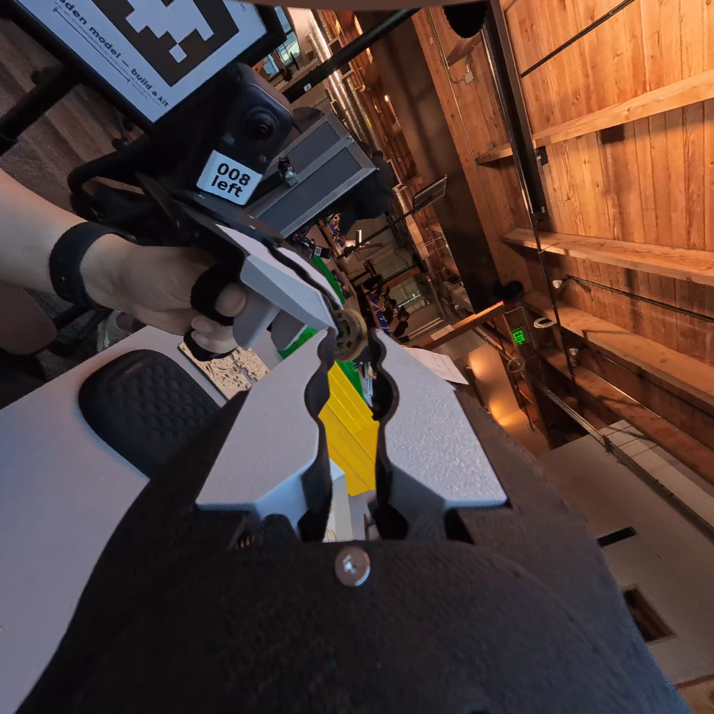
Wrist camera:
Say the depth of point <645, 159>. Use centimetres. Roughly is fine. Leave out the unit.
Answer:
250
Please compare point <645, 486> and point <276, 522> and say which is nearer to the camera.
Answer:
point <276, 522>
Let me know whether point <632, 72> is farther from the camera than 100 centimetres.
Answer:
yes
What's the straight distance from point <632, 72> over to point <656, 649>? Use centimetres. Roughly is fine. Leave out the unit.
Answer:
518
